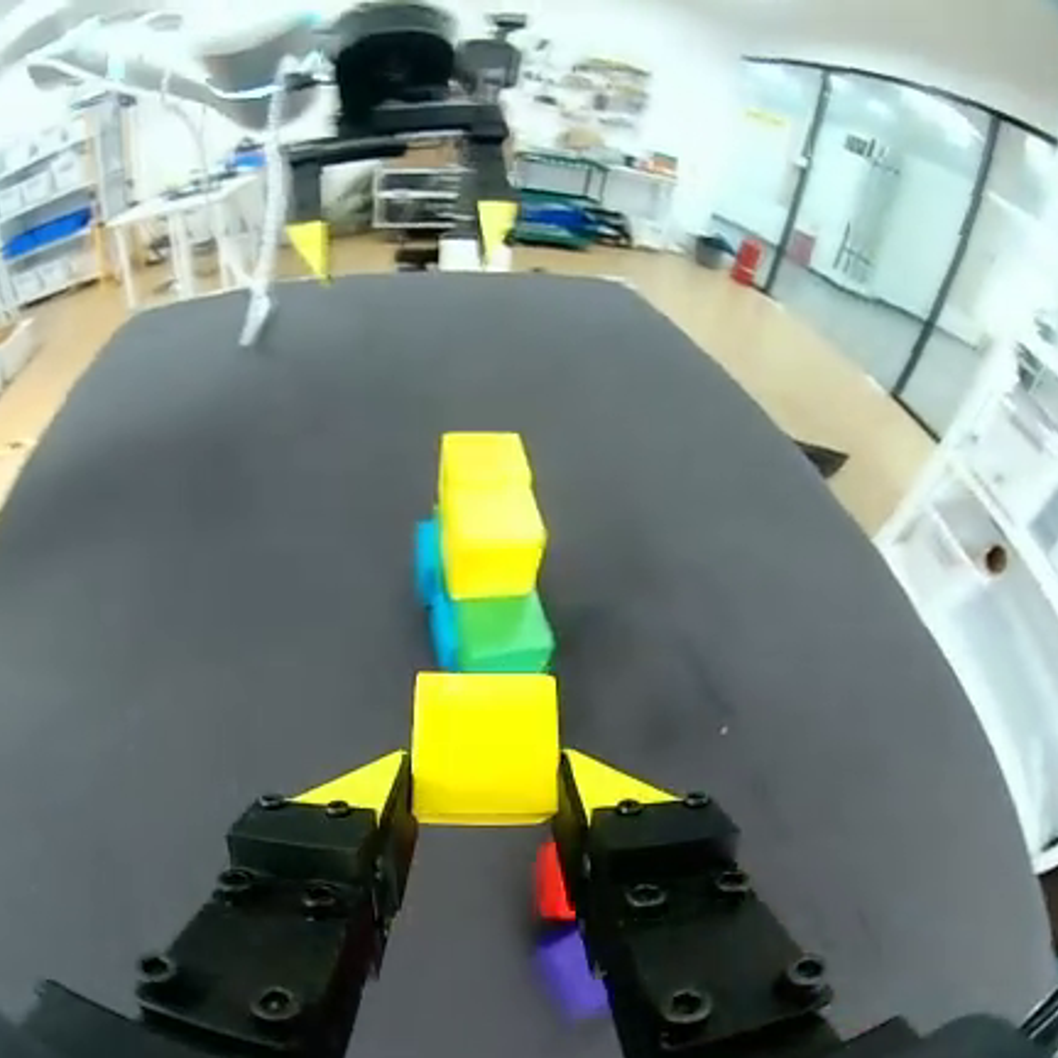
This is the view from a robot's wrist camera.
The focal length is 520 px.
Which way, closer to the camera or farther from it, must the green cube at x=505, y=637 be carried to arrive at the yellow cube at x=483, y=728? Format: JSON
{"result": "closer"}

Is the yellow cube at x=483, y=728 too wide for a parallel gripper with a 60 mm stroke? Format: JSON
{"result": false}

